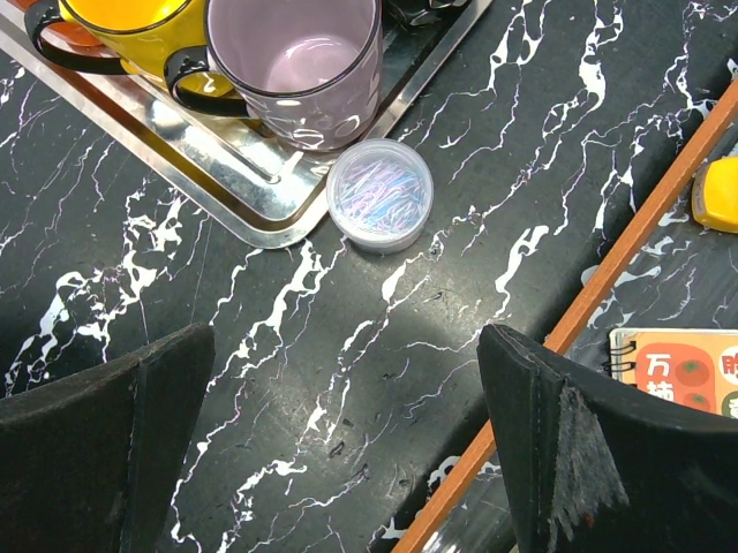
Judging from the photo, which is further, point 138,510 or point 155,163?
point 155,163

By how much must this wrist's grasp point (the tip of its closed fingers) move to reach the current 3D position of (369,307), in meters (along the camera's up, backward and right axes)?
(0.000, -0.149, 0.008)

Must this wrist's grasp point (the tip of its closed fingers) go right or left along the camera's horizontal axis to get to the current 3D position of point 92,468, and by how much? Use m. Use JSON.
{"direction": "left", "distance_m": 0.042}

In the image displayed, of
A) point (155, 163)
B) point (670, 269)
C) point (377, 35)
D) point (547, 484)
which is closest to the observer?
point (547, 484)

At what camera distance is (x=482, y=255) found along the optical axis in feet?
0.97

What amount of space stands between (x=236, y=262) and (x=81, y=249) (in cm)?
11.5

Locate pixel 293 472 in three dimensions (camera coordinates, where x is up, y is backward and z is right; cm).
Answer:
(-12.5, -29.4, -5.0)

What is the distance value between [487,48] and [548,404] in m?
0.28

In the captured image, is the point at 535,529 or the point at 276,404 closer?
the point at 535,529

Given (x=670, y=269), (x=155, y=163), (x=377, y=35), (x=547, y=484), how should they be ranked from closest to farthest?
(x=547, y=484)
(x=377, y=35)
(x=670, y=269)
(x=155, y=163)

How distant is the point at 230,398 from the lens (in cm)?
30.1

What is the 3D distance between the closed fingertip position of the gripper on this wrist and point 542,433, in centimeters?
7.0

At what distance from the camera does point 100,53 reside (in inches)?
12.83

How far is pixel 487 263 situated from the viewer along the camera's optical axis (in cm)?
29.4

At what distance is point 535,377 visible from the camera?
0.10 meters

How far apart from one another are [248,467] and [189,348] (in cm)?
20.1

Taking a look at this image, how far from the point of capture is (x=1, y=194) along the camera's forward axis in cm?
32.6

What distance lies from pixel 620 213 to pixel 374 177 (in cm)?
16.4

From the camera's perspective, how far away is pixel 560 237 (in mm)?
291

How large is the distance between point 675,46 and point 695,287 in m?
0.16

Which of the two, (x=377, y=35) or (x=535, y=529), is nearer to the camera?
(x=535, y=529)

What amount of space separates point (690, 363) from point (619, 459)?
9.50 inches

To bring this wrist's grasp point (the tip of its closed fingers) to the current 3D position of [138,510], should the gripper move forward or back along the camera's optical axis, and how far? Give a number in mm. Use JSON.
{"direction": "back", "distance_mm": 51}

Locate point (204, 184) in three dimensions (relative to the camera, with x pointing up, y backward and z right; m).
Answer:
(0.065, -0.307, -0.112)

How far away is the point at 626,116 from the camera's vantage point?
293 millimetres

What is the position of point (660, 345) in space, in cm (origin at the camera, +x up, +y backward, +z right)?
(-3.8, -26.5, 17.1)

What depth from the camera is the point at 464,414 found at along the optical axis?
28.8 centimetres
